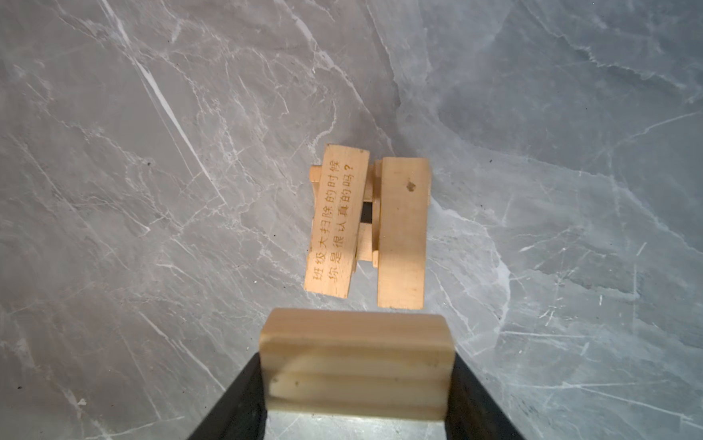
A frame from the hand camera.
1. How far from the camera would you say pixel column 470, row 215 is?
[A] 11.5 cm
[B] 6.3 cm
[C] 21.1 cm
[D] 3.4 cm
[C]
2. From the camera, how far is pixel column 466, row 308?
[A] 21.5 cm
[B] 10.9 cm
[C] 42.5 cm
[A]
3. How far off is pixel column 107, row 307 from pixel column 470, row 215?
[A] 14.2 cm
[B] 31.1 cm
[B]
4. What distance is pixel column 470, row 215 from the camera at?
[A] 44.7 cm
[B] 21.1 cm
[B]
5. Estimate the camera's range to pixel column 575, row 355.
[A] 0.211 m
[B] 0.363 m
[A]
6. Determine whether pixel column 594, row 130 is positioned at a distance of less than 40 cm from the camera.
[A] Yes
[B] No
[A]
